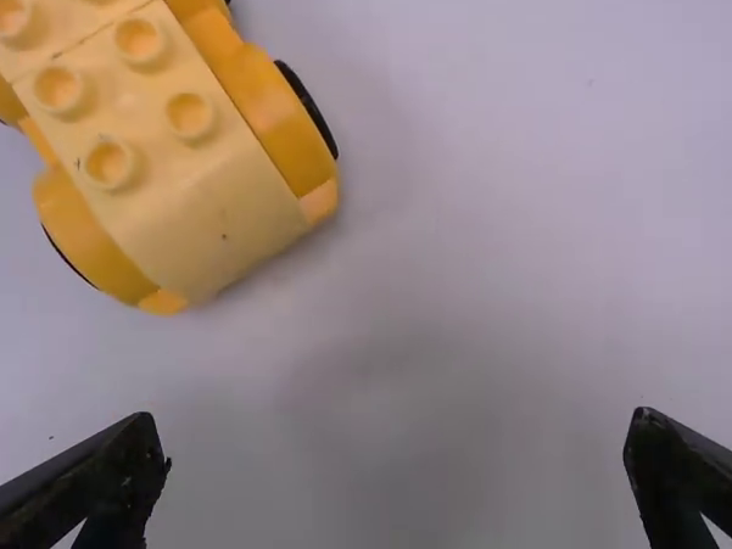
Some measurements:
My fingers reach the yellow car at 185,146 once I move 0.038 m left, 0.054 m up and 0.017 m forward.
